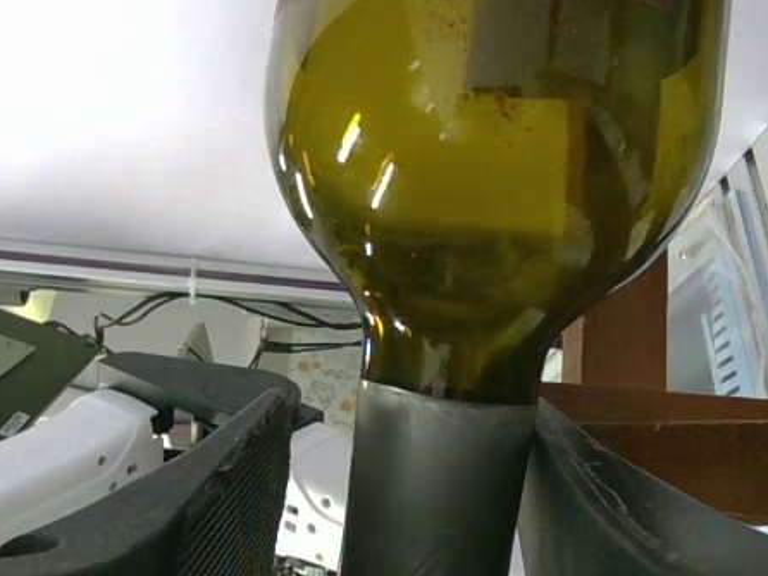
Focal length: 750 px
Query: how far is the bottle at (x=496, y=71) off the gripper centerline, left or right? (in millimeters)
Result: Approximately 12 mm to the right.
